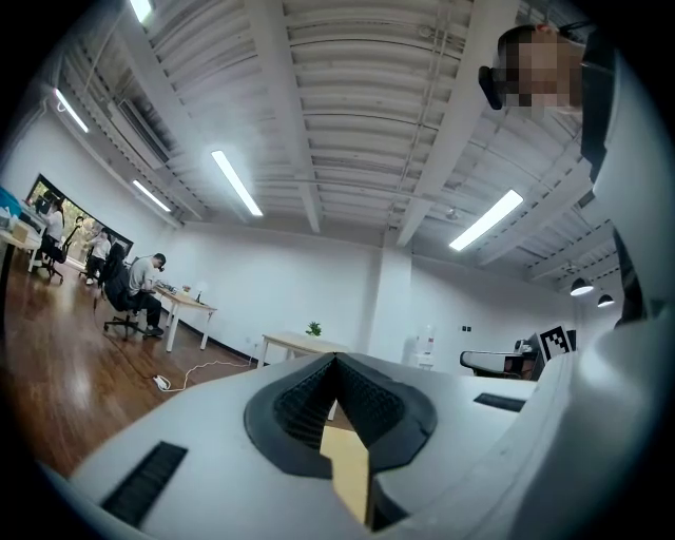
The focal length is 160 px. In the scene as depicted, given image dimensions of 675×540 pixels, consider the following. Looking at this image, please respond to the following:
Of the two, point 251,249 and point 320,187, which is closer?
point 320,187

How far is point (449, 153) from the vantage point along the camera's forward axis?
1110 millimetres

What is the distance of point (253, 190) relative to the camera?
2619mm

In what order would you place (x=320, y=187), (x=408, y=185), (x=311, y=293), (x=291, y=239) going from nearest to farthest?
(x=408, y=185) < (x=320, y=187) < (x=311, y=293) < (x=291, y=239)

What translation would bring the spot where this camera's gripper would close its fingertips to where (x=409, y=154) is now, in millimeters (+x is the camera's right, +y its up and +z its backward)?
(845, 1374, -1398)

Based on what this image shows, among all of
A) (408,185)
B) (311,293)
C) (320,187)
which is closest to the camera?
(408,185)

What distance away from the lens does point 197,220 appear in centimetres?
349.1

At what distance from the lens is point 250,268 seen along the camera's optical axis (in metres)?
2.956

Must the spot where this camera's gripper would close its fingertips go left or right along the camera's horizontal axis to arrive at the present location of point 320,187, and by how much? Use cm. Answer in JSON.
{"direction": "left", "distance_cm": 25.0}

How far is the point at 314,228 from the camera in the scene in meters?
2.916

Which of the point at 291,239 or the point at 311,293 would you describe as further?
the point at 291,239

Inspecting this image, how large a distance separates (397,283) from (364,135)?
2.139 m

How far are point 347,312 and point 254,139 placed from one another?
9.616ft

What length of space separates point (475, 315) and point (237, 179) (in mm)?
4367

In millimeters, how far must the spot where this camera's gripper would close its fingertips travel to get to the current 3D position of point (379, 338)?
2450

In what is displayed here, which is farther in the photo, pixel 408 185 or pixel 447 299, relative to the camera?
pixel 447 299

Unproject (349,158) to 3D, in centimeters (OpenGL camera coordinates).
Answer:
(17.9, 140.4, -178.8)

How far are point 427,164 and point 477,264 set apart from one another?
2.488 meters

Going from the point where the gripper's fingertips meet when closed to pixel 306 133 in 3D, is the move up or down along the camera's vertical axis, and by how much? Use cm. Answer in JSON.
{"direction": "up", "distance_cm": 162.5}

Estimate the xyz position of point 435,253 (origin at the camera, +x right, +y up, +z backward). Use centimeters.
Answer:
(193.0, 29.8, -279.8)

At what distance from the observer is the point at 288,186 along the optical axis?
2416mm

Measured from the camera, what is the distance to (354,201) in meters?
2.493

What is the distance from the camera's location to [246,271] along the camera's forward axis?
2.939 meters

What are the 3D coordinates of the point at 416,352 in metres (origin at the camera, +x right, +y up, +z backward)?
(1.187, -1.241, -2.051)

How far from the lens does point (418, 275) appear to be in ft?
8.848

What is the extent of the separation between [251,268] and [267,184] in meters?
1.621

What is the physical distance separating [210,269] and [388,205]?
149.95 inches
